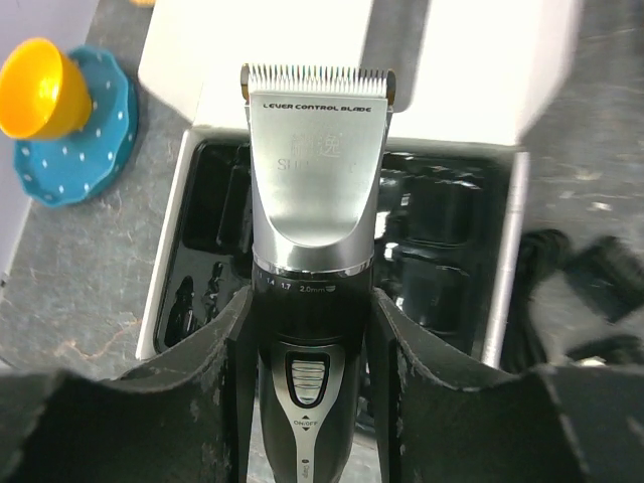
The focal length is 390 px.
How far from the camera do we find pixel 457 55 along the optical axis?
26.7 centimetres

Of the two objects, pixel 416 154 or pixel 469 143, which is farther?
pixel 416 154

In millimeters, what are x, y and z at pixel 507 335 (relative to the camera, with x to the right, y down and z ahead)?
(129, 64, 269)

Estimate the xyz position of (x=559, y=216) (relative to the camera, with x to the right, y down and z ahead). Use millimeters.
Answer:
(175, -19, 285)

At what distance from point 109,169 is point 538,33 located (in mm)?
416

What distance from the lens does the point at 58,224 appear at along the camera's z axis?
0.48 m

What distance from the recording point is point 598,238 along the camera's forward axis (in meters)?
0.27

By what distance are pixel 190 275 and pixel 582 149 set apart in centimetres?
32.0

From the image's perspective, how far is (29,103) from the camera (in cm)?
45.2

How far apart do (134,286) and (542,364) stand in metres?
0.39

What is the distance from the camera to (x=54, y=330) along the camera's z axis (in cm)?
46.2

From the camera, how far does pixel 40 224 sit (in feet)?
1.63

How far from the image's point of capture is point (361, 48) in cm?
29.4

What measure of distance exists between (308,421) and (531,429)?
0.10 meters

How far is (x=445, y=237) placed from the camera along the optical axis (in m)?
0.27

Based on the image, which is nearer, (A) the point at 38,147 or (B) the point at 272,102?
(B) the point at 272,102

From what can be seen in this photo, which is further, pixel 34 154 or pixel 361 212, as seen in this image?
pixel 34 154
